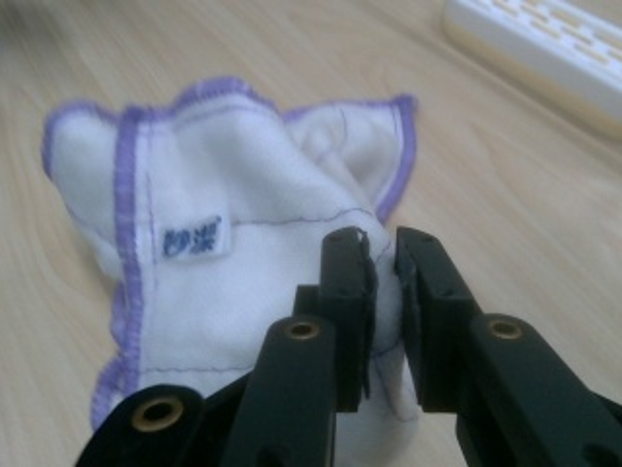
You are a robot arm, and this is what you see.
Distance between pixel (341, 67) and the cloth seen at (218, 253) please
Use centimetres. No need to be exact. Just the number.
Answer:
18
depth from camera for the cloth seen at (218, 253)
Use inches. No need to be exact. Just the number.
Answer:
5
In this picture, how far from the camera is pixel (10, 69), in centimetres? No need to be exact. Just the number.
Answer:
28
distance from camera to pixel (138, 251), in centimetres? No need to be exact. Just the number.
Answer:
13
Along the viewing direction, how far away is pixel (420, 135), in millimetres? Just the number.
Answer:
220
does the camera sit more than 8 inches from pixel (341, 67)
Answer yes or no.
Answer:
yes
